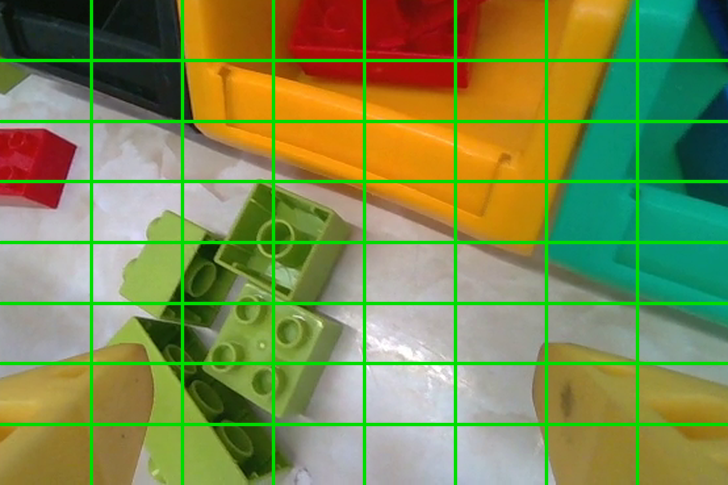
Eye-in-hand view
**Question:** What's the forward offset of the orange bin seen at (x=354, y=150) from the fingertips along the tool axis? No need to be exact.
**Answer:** ~75 mm

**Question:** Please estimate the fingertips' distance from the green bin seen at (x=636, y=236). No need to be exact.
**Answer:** ~77 mm

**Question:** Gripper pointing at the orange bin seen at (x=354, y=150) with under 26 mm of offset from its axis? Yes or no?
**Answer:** yes

